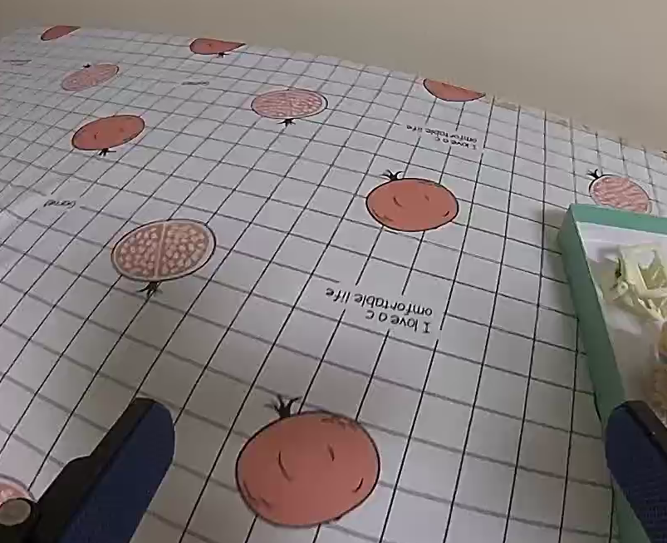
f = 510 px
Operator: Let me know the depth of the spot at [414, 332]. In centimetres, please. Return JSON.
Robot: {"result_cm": 29.9}
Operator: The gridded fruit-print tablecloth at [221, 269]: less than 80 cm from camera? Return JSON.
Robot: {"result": true}
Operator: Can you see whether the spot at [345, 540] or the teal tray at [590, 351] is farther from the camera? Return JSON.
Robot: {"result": "teal tray at [590, 351]"}
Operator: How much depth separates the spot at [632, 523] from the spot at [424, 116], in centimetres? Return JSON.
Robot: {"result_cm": 27.7}
